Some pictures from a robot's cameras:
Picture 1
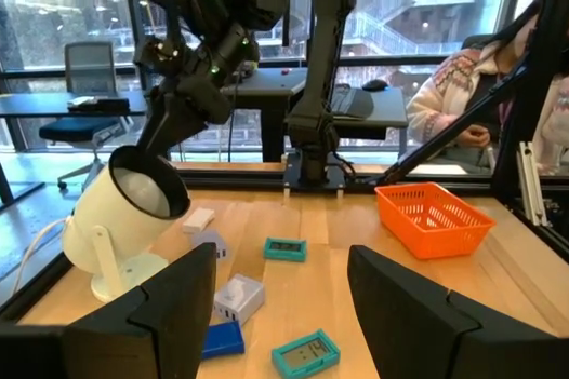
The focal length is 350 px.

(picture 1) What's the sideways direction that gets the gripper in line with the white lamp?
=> left
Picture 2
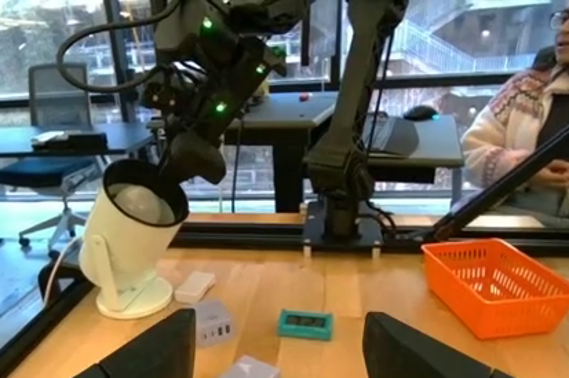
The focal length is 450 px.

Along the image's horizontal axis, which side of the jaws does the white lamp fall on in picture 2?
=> left
